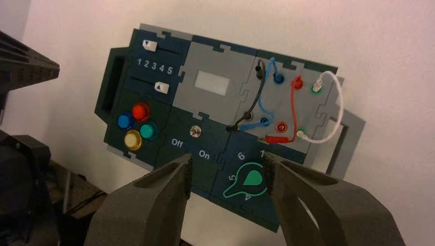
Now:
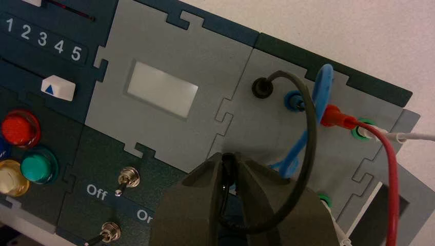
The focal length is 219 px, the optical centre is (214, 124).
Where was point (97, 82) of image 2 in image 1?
[179, 83]
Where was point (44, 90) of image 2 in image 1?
[156, 88]
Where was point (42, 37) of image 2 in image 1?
[154, 65]
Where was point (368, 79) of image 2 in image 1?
[314, 64]
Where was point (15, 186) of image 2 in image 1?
[134, 144]
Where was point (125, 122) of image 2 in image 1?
[193, 101]
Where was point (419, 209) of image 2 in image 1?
[355, 129]
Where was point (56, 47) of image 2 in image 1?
[160, 68]
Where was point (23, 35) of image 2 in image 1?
[145, 65]
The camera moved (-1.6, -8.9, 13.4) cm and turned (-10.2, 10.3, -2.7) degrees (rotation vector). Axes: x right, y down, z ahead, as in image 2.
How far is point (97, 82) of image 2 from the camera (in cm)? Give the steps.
In image 1: (179, 83)
Lens distortion: small
With the camera's turn undone = (179, 83) rotated by (10.2, -10.3, 2.7) degrees = (137, 35)
Shift in y = 35 - 82 = -47 px
Pixels from centre = 35 - 124 = -89 px
Depth = (focal length * move down - pixels from centre * move ahead) / shift = (219 * (-8.9) - (-89) * 13.4) / (-47) = (-1949.1 - (-1192.6)) / (-47) = -756.5 / (-47) = 16.1 cm
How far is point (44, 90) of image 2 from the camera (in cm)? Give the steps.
In image 1: (156, 88)
Lens distortion: small
With the camera's turn undone = (156, 88) rotated by (10.2, -10.3, 2.7) degrees = (110, 38)
Shift in x = 110 - 44 = 66 px
Pixels from centre = 110 - 214 = -104 px
Depth = (focal length * move right - pixels from centre * move ahead) / shift = (219 * (-1.6) - (-104) * 13.4) / 66 = (-350.4 - (-1393.6)) / 66 = 1043.2 / 66 = 15.8 cm
